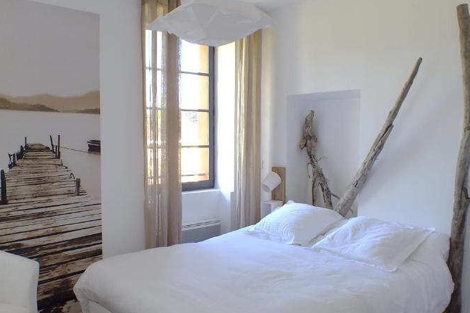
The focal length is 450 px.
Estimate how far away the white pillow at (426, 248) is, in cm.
300.2
